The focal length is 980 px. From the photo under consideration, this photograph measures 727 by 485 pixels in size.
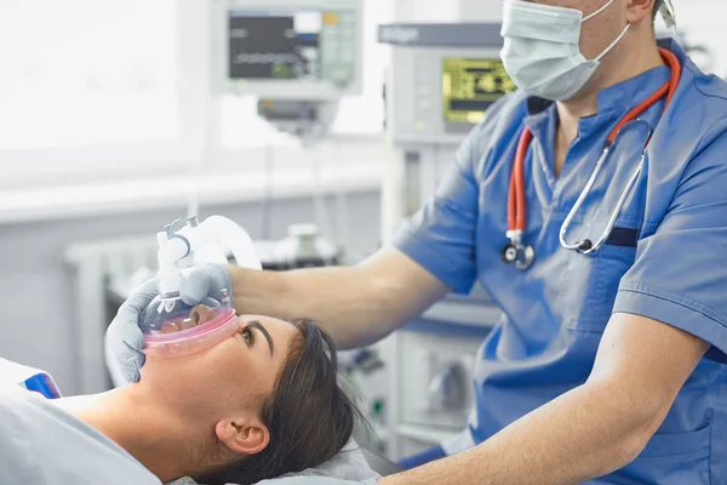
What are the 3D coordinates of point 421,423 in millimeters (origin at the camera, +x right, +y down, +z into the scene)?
(143, 452, 2447)

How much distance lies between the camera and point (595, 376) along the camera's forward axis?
1.43 metres

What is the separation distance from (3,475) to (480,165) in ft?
3.56

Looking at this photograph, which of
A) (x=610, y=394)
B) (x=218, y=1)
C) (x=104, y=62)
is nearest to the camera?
(x=610, y=394)

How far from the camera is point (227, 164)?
3.57 m

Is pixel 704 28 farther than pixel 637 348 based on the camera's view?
Yes

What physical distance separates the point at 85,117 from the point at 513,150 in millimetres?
1897

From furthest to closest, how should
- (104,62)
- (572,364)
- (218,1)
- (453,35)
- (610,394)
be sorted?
(104,62), (218,1), (453,35), (572,364), (610,394)

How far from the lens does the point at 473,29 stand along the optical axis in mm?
2230

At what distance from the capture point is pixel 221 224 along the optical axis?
5.08 feet

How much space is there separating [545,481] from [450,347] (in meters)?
1.04

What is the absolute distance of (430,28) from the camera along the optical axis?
2.24 m

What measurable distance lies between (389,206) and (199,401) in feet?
3.46

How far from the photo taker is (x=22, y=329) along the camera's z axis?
298 centimetres

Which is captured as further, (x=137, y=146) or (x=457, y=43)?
(x=137, y=146)

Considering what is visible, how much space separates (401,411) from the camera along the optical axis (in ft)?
8.05

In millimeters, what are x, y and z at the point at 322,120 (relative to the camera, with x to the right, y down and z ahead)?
(-117, -352, 2838)

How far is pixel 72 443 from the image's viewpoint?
121 cm

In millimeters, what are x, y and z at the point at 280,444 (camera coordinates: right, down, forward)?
(-123, 299, 1457)

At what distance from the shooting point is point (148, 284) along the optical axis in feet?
5.18

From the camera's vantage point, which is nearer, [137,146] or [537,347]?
[537,347]

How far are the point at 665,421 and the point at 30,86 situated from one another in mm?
2365

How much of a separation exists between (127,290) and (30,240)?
1.36ft
